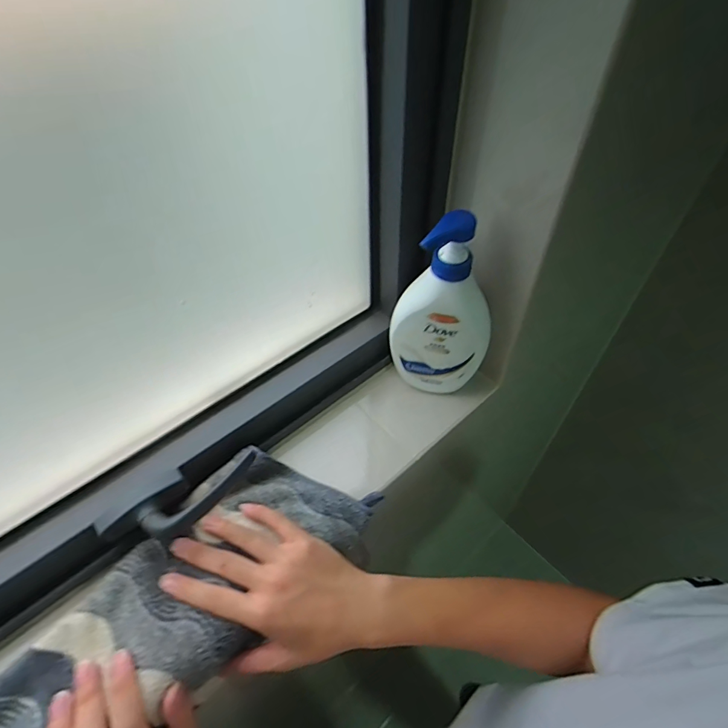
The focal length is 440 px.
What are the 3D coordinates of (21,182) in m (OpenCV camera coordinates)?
(-0.405, -0.215, 0.517)

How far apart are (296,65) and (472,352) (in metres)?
0.392

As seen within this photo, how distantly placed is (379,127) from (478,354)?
22.8 cm

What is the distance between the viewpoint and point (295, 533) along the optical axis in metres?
0.379

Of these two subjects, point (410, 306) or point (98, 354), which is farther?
point (98, 354)

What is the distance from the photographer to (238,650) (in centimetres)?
36.7

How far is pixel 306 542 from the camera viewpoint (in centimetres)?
37.3

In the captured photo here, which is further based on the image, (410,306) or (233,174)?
(233,174)

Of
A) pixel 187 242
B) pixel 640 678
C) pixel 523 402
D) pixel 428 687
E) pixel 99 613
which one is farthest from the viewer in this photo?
pixel 428 687

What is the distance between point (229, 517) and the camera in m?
0.401

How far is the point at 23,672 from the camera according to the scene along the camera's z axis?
32.3cm

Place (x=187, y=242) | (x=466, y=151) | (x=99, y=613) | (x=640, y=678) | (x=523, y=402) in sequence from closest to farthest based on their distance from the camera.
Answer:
(x=640, y=678), (x=99, y=613), (x=466, y=151), (x=187, y=242), (x=523, y=402)

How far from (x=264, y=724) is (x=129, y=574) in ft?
3.752

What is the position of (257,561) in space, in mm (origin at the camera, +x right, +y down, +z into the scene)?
(-90, 168, 371)

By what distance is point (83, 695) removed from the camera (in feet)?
1.039

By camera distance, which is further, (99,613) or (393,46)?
(99,613)

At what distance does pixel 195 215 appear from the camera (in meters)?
0.590

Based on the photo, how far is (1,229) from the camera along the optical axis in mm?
504

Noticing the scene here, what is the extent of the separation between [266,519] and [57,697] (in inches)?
7.26

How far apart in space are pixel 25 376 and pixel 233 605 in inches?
15.24

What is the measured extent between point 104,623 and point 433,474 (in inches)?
20.92

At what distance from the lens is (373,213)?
0.417 meters

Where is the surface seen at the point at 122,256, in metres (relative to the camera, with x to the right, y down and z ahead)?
(-0.319, -0.142, 0.579)
